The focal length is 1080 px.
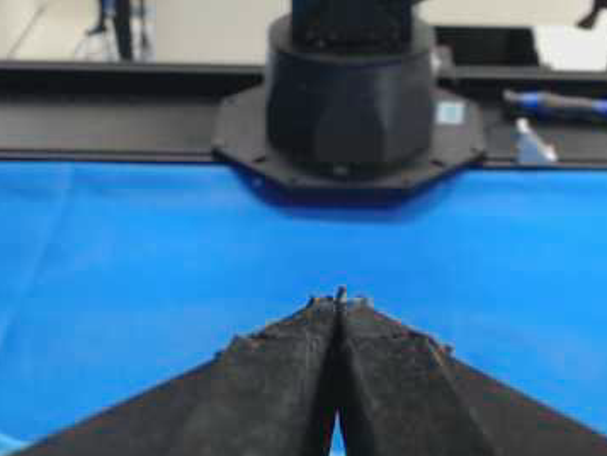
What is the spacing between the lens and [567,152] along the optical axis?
0.850 meters

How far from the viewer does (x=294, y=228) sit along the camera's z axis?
0.736 meters

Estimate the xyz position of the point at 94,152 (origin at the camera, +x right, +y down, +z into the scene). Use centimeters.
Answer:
(-16.1, -5.8, 84.4)

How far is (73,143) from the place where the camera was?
2.813ft

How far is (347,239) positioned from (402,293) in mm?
73

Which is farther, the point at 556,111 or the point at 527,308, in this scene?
the point at 556,111

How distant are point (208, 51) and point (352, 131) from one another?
0.857 metres

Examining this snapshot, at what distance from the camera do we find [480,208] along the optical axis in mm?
764

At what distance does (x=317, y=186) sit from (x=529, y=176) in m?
0.168

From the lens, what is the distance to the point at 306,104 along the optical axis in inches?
30.04

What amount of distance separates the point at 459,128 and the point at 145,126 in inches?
10.00

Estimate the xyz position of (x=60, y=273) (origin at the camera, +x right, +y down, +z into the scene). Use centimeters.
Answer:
(-15.5, 2.9, 69.1)

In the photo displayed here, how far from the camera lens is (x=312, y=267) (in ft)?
2.278

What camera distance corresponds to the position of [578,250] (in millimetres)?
713

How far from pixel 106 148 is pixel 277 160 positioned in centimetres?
14.8

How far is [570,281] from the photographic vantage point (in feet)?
2.229

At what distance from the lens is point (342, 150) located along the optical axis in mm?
769

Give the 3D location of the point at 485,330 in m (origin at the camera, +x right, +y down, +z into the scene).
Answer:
(0.107, 0.060, 0.633)

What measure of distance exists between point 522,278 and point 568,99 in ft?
0.921
